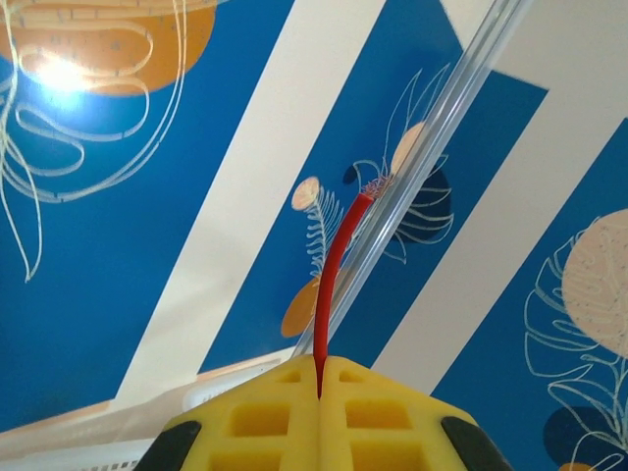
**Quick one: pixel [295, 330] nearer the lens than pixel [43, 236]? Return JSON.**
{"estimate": false}

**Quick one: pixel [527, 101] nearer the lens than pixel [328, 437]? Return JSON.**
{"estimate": false}

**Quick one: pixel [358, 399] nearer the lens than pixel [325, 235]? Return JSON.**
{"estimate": true}

